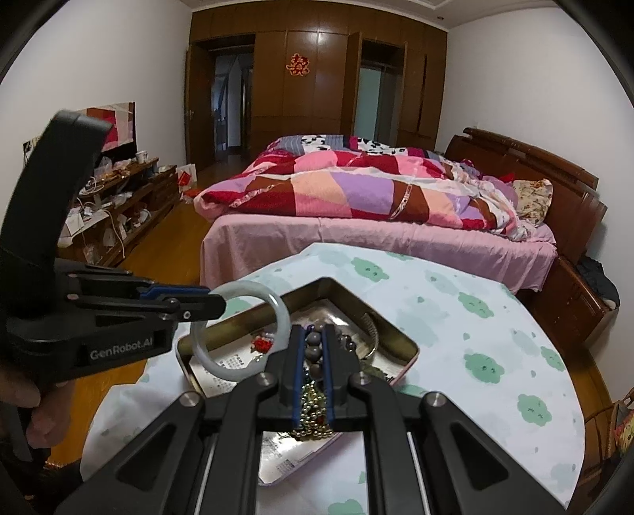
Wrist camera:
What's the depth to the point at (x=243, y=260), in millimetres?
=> 894
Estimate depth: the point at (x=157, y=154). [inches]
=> 81.2
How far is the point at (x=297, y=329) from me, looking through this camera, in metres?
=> 0.114
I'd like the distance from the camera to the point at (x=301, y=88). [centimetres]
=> 247.5
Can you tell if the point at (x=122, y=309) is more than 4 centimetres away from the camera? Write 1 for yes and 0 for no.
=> 1
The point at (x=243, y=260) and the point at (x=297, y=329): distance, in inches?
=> 32.3
